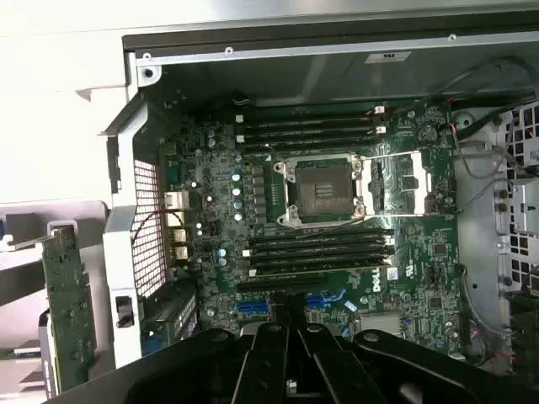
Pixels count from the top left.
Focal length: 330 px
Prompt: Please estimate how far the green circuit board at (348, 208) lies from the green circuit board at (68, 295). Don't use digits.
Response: twenty-nine centimetres

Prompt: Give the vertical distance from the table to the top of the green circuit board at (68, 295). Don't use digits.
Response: eight centimetres

